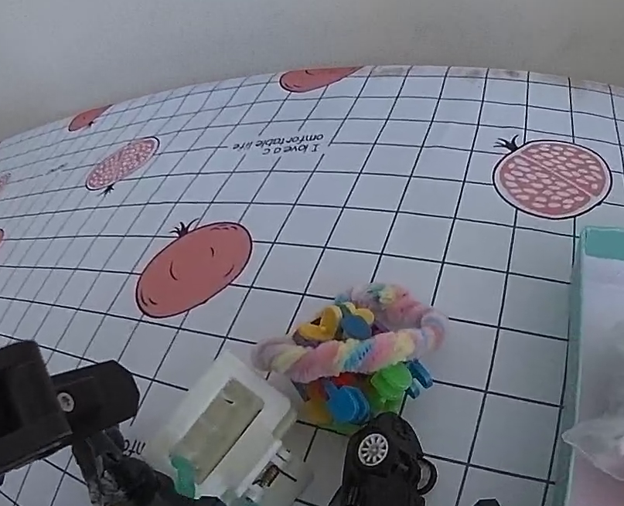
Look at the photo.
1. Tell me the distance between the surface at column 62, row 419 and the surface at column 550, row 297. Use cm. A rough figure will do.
18 cm.
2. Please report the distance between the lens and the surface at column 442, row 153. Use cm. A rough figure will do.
26 cm.
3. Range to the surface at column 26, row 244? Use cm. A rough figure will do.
35 cm.
